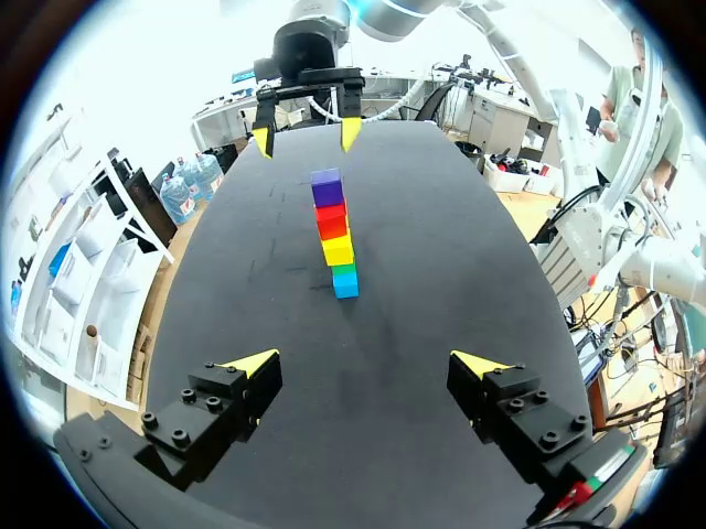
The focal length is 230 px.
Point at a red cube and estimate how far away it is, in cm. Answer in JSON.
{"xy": [332, 215], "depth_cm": 22.9}
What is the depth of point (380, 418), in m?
0.22
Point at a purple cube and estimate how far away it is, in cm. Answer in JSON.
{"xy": [327, 186], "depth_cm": 21.6}
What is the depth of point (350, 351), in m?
0.27
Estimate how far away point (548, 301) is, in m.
0.29
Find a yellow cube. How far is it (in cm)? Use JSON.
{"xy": [337, 248], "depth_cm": 24.6}
